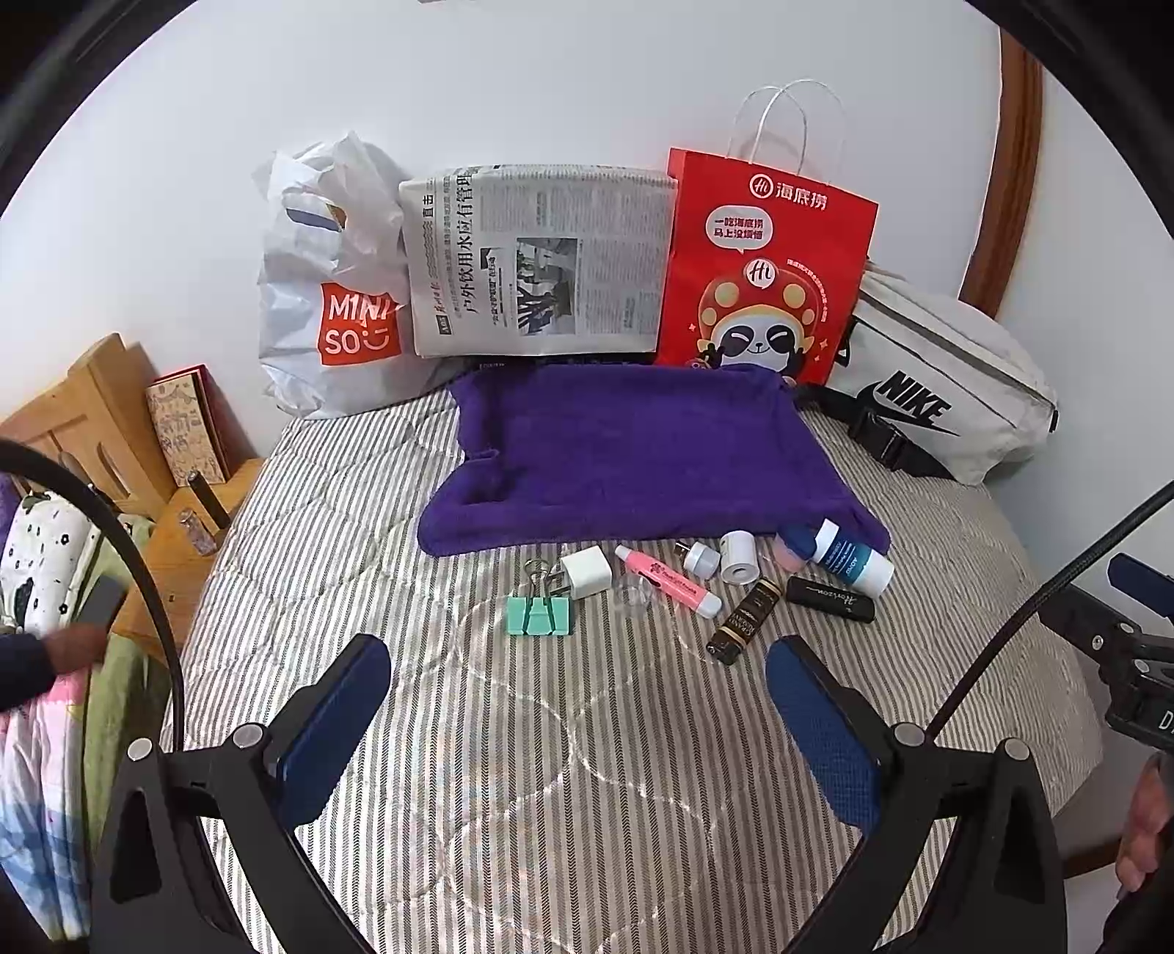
Question: Would taping a card over the left half of the image leave the blue-and-white bottle at x=851, y=563 mostly uncovered?
[A] no [B] yes
Answer: [B] yes

Question: Sweeping the white charger plug farther from the blue-and-white bottle at x=851, y=563: fingers go on which side of the white charger plug, right or left, in the camera view?
[A] right [B] left
Answer: [A] right

Question: Sorting detections by x descending, would the white Miniso bag at x=330, y=293 come before or after an object sitting exactly at the image centre?
[A] before [B] after
Answer: [B] after

